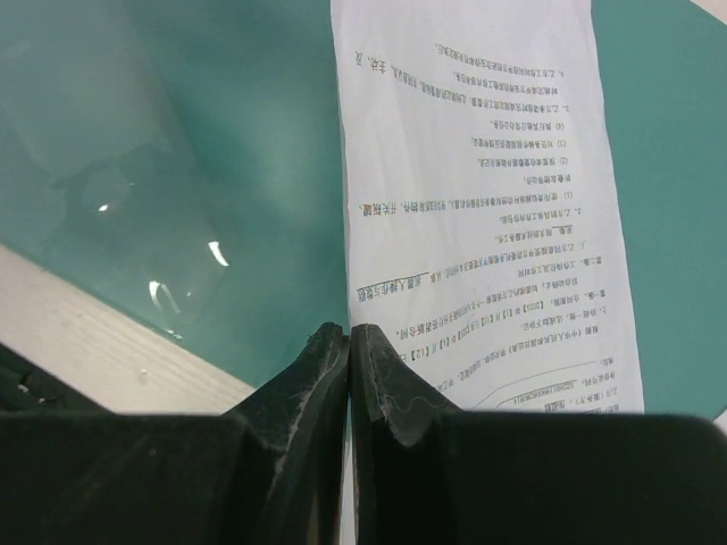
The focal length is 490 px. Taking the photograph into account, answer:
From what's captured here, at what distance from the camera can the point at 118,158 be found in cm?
25.2

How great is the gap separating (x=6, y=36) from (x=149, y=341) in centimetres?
17.3

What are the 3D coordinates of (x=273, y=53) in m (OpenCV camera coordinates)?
(-0.048, -0.117, 0.261)

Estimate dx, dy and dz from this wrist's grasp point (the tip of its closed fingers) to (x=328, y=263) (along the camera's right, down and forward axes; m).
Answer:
(-0.013, -0.023, 0.112)

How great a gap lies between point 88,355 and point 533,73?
0.277 m

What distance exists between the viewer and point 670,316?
280 millimetres

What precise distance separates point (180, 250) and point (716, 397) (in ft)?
1.017

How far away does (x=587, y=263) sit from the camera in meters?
0.267

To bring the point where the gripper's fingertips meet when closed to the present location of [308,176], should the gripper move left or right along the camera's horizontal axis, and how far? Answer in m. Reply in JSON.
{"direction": "left", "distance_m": 0.024}

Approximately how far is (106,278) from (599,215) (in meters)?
0.266

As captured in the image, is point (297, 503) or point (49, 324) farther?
point (49, 324)

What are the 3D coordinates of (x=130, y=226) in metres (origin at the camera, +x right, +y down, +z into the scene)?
(-0.120, -0.024, 0.252)

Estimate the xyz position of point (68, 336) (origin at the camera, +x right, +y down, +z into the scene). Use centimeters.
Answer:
(-15.0, 3.3, 24.8)

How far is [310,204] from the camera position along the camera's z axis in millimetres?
261

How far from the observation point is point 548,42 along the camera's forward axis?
10.74 inches

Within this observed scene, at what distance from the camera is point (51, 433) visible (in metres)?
0.033

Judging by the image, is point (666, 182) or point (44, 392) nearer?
point (44, 392)

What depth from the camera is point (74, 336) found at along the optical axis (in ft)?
0.814

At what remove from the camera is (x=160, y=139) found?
0.254 meters

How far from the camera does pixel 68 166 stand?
24.9cm

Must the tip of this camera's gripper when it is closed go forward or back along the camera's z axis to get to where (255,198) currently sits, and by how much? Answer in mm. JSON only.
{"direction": "forward", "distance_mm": 109}

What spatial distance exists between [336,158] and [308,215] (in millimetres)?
34

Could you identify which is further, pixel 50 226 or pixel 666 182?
pixel 666 182

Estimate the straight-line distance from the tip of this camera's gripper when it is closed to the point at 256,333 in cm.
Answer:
12.0

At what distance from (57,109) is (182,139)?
0.065m

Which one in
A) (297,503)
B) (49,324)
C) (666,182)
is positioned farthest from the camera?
(666,182)

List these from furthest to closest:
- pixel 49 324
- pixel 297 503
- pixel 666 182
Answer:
pixel 666 182 > pixel 49 324 > pixel 297 503
